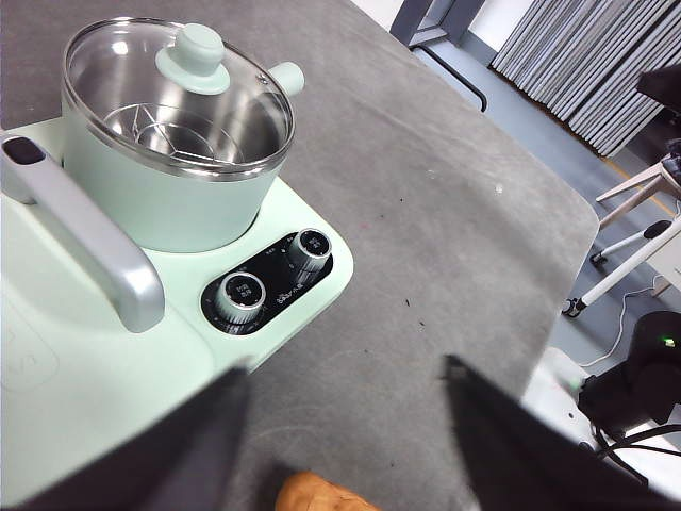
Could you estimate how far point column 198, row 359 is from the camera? roughly 0.292m
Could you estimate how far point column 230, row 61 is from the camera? roughly 0.377m
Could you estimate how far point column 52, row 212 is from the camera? roughly 0.273m
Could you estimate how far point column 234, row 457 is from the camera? roughly 0.346m
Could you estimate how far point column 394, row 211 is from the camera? roughly 0.605m
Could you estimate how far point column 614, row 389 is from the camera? roughly 0.503m
